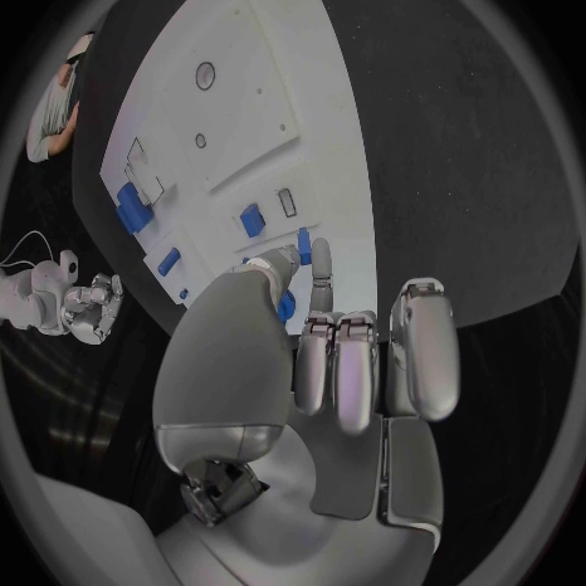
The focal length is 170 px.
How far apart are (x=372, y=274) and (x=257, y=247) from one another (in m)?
0.139

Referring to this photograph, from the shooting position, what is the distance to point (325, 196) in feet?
0.478

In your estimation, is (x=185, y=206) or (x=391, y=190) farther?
(x=185, y=206)

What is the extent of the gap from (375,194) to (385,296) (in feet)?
0.364

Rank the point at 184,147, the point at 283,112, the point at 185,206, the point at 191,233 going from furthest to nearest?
1. the point at 191,233
2. the point at 185,206
3. the point at 184,147
4. the point at 283,112

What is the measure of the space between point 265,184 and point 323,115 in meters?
0.070

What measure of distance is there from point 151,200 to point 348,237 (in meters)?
0.242

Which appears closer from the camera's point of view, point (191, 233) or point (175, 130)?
point (175, 130)

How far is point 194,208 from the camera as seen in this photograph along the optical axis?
0.180m

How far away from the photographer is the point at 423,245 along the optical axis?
151mm

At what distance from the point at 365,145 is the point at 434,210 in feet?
0.284

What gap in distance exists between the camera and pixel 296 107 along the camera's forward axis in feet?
0.343

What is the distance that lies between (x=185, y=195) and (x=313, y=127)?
0.160 meters

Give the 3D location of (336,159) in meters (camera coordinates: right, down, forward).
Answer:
(0.037, -0.090, 0.124)

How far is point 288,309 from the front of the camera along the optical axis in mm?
236

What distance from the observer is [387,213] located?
14.4 centimetres

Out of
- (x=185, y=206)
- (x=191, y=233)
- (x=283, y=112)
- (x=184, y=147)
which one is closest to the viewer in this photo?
(x=283, y=112)

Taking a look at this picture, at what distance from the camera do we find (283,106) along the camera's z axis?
0.101 metres

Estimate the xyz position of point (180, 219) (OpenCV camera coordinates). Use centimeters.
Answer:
(-15.4, -8.1, 19.4)

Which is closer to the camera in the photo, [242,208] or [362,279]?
[242,208]

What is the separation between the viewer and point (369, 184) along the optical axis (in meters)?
0.129

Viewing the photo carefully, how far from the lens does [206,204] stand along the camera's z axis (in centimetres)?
17.4

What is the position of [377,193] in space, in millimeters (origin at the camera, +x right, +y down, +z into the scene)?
(79, -74, 136)
